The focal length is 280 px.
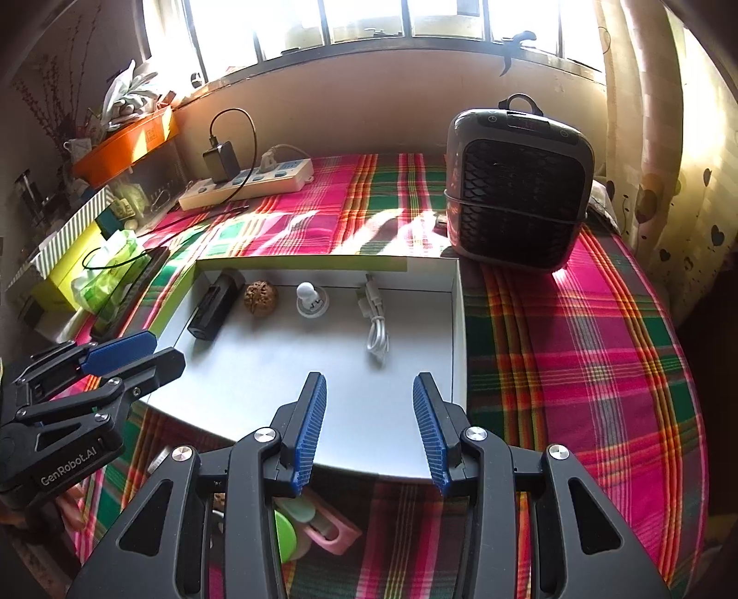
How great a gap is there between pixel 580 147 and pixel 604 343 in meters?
0.151

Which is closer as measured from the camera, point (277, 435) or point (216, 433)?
point (277, 435)

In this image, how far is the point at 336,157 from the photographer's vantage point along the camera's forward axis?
0.455 m

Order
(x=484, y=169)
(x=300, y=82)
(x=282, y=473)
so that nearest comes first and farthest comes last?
(x=282, y=473), (x=484, y=169), (x=300, y=82)

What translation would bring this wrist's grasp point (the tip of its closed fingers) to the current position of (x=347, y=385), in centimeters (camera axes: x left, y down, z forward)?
(1.4, 1.3, 5.1)

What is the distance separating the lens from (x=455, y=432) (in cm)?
7.8

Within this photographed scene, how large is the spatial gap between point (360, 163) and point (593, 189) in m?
0.358

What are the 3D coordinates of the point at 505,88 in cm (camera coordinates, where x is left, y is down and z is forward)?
(-23.6, -37.6, 33.0)

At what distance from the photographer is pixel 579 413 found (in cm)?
14.1

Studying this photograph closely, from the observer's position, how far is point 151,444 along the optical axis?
15.8cm

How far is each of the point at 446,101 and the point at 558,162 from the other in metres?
0.349

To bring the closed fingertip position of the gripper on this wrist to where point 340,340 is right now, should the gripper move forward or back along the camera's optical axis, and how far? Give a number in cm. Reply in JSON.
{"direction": "forward", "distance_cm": 7.3}

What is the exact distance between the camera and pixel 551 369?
0.166m

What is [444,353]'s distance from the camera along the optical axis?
0.607 ft

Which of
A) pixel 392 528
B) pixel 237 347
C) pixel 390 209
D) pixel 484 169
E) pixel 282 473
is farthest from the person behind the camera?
pixel 390 209

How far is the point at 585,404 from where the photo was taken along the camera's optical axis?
14.4cm

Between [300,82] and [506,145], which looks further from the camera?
[300,82]

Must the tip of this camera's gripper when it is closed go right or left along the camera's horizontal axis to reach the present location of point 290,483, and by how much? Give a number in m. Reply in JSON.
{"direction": "left", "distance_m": 0.022}

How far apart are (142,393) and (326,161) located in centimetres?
46.0

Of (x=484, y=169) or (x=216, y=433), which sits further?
(x=484, y=169)

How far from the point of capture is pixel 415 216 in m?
0.300

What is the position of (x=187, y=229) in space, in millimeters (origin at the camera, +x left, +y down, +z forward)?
(279, -125, 368)

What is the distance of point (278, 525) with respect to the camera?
0.102 meters

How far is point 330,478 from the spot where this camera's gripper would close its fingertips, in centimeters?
6.6

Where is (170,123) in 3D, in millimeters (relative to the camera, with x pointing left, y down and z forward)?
(412, -391, 391)

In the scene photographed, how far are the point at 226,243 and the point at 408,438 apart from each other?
0.974 ft

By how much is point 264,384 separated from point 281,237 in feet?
0.584
